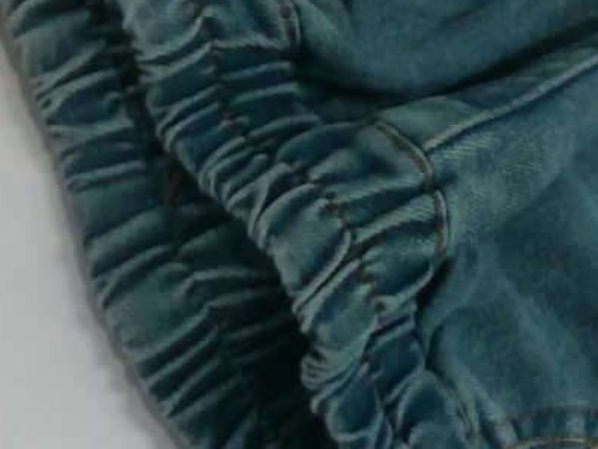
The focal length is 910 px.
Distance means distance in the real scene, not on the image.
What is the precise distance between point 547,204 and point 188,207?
107 mm

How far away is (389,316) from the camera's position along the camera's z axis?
187 millimetres

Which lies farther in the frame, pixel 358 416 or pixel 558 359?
pixel 558 359

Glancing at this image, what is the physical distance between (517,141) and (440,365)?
54mm

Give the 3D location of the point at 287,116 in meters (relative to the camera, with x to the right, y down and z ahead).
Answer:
(-0.002, -0.023, 0.196)

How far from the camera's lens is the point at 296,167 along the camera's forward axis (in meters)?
0.19

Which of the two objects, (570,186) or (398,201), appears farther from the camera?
(570,186)

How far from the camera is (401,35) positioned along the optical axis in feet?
0.77

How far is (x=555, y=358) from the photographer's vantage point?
23.2cm

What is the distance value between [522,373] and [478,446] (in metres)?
0.03

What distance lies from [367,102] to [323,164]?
0.03 meters

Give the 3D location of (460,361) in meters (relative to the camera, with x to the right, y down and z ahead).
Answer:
(0.037, 0.032, 0.213)

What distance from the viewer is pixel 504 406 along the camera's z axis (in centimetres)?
21.6

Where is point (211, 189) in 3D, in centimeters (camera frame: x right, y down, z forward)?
(-1.7, -0.7, 17.8)

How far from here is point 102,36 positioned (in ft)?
0.60

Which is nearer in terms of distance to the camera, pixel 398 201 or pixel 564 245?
pixel 398 201

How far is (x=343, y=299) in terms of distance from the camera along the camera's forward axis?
0.582 feet

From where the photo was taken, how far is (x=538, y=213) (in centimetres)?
24.3

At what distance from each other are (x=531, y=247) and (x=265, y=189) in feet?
0.30

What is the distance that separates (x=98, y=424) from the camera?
169 millimetres

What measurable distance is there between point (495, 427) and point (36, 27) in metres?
0.13
